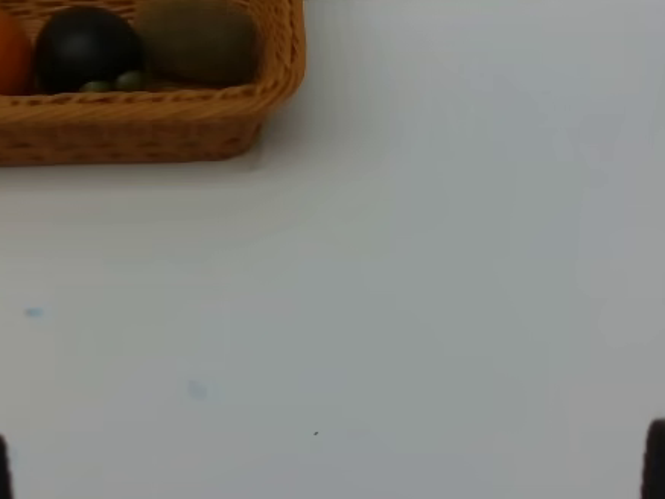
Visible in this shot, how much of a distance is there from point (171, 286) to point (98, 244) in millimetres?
54

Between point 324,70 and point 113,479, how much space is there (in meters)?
0.318

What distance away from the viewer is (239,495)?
404mm

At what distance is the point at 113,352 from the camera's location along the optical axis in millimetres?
456

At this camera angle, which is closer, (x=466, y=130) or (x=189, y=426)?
(x=189, y=426)

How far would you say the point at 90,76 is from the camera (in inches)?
20.38

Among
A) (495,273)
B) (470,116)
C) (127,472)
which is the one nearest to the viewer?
(127,472)

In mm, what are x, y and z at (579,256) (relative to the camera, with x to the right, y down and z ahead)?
(132, 4, 500)

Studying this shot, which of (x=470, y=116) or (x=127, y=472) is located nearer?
(x=127, y=472)

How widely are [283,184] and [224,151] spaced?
41mm

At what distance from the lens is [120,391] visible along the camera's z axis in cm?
44.0

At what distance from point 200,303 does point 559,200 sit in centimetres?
21.3

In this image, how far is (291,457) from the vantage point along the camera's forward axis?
41.6 centimetres

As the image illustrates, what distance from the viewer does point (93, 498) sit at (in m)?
0.403

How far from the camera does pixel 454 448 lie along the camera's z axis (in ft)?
1.379

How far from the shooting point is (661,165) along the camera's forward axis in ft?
1.806

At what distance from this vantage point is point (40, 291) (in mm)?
483

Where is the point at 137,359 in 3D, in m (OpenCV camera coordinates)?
(-0.097, 0.055, 0.454)

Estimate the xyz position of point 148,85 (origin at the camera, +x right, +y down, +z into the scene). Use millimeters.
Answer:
(-114, -101, 561)

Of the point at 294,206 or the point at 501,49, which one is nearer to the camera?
the point at 294,206

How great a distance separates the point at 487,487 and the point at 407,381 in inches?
2.51

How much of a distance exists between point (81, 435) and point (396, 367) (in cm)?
15.3

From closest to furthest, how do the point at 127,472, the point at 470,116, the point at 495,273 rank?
the point at 127,472
the point at 495,273
the point at 470,116
